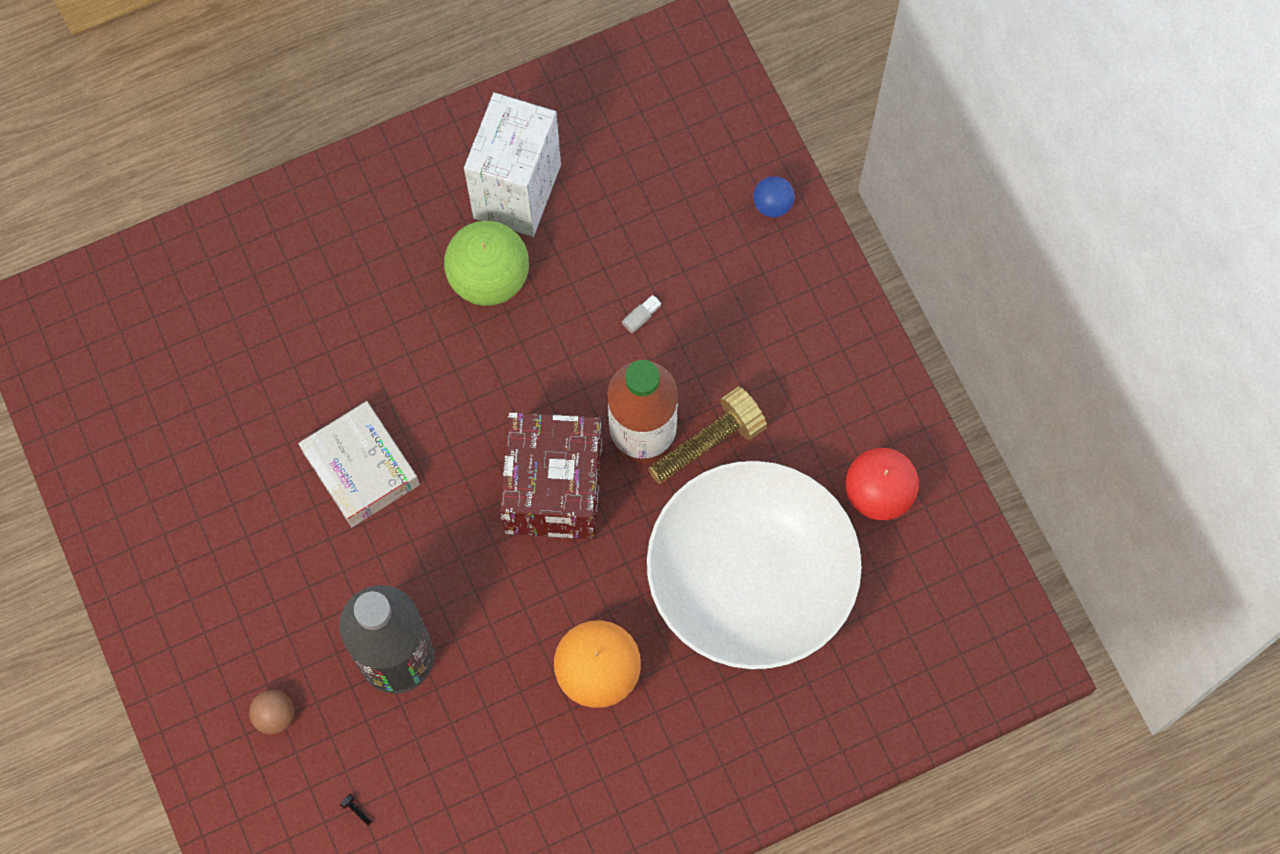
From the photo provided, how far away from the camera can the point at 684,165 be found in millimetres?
2152

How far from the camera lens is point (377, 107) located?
3.012m

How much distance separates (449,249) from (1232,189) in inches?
28.22

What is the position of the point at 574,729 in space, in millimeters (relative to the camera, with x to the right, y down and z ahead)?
(-59, 275, 1978)

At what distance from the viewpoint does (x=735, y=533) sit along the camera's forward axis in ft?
6.660

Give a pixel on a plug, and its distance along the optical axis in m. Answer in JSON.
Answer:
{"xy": [641, 314], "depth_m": 2.090}

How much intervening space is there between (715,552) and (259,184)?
1.913 feet

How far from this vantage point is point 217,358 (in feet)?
6.860

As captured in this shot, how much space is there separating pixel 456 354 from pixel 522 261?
113 mm

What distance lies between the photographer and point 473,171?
202.4 cm

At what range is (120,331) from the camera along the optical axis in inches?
82.68

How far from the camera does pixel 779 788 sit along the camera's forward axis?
6.431ft

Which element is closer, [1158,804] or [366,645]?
[366,645]

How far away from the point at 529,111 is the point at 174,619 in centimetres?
57.6

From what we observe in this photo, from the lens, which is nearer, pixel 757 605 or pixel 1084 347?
pixel 757 605

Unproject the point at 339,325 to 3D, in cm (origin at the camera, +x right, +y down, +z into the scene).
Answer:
(-29.0, -9.8, 210.1)

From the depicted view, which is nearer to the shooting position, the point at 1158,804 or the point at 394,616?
the point at 394,616

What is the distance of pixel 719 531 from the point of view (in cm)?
203.0
